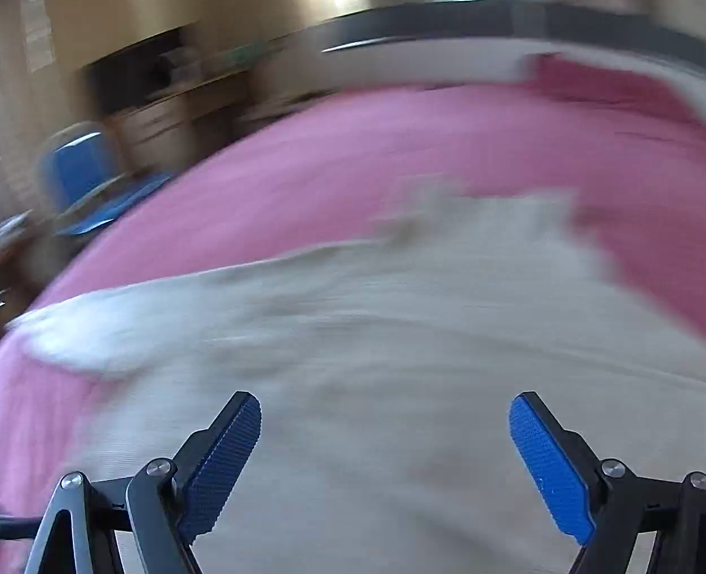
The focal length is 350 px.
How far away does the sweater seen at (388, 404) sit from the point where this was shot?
Around 7.5 inches.
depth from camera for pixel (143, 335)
Around 12.6 inches.
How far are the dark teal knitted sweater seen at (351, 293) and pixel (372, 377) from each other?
No dark teal knitted sweater visible.
